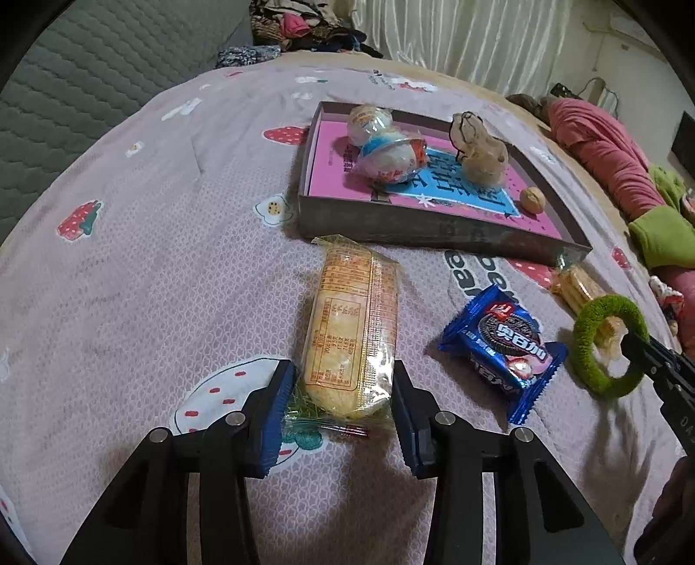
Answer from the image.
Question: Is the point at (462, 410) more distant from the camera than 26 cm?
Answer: no

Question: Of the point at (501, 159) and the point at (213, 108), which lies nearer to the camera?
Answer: Going with the point at (501, 159).

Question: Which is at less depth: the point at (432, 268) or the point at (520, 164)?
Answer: The point at (432, 268), by the look of it.

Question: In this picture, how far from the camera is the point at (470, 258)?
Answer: Around 20 cm.

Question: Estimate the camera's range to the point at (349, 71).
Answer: It's roughly 54 cm from the lens.

